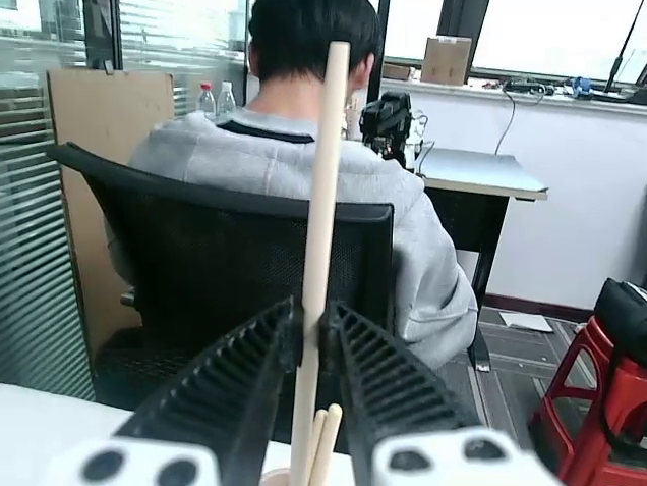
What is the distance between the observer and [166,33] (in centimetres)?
136.9

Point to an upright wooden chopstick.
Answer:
(324, 182)

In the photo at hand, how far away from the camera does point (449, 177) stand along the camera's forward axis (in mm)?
1463

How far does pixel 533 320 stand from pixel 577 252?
1.168 feet

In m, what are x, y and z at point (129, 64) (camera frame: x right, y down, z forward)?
(-0.511, -0.470, 1.226)

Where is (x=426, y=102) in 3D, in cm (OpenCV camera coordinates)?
(42.6, -57.9, 188.9)

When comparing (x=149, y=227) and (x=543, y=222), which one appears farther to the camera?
(x=543, y=222)

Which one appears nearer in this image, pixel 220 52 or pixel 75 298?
pixel 75 298

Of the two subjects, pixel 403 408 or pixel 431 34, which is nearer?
pixel 403 408

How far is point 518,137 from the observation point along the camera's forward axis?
185.8 centimetres

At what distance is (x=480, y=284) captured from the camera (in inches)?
72.99

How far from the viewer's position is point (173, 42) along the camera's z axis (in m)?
1.411

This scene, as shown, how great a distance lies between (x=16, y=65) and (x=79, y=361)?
68.1 cm

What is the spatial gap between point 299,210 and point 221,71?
1.382m

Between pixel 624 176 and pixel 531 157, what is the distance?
367 mm

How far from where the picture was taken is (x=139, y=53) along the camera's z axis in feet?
4.132

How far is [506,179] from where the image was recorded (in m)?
1.523

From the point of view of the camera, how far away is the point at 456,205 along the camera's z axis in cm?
175.4
